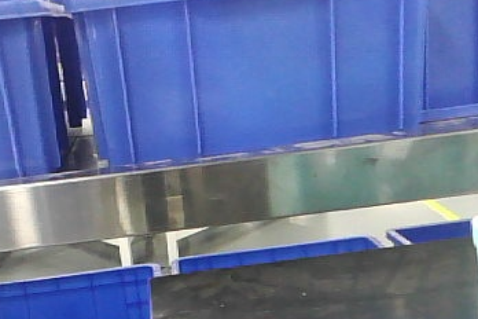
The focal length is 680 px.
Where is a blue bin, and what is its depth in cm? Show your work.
Position in the image: (250, 62)
Edges: (89, 84), (422, 41)
Apparent size = √((422 − 89)² + (84 − 41)²) = 336 px
Real size ≈ 32.3 cm
Depth = focal length × real size ÷ apparent size = 680 × 32.3 ÷ 336 = 65.4 cm
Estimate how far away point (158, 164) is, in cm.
63.8
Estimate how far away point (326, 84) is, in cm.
66.3
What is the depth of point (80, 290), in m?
1.37
